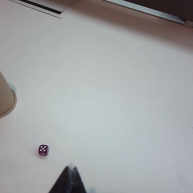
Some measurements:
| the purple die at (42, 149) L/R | Left. |
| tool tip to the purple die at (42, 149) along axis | 5 in. |
